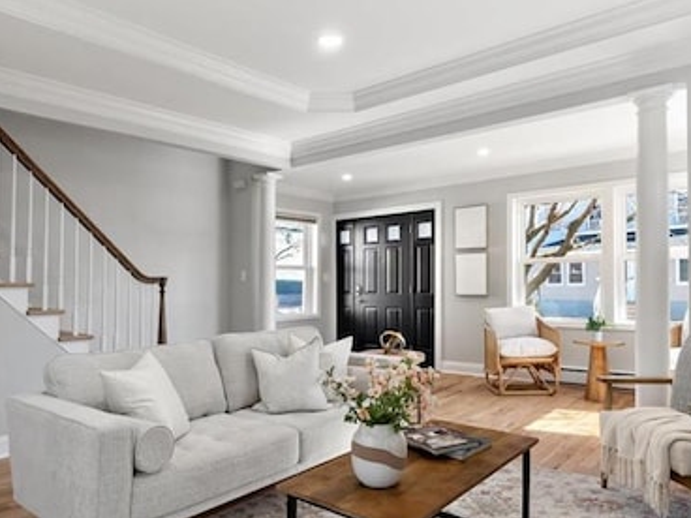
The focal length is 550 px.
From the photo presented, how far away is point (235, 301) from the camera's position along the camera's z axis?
615cm

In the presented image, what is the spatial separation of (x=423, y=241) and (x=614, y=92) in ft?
12.5

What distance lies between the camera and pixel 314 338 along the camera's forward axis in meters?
3.45

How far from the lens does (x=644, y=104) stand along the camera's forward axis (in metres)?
3.60

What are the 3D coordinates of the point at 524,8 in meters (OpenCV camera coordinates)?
(0.98, -1.36, 3.16)

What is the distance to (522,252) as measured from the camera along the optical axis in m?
6.63

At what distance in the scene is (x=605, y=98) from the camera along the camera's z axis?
3.75 metres

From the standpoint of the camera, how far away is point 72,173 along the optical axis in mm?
4829

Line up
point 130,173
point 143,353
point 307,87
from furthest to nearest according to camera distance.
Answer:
1. point 130,173
2. point 307,87
3. point 143,353

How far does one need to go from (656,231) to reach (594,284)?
110 inches

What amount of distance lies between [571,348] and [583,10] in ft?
13.0

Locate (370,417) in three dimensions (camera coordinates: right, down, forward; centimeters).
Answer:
(9, 56, 187)

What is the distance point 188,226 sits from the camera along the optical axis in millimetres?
5862

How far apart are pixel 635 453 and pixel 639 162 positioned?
1.93 metres

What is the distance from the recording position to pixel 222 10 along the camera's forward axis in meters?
3.14

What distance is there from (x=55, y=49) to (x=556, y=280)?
542 cm

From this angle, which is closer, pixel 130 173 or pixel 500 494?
pixel 500 494

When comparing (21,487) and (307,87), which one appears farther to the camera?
(307,87)

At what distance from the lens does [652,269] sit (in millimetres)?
3492

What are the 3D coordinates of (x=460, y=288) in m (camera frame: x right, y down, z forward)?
(1.44, 0.39, 6.91)

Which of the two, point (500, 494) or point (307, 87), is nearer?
point (500, 494)

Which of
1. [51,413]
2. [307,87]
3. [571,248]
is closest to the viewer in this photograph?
[51,413]

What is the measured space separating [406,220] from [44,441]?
5.92 metres
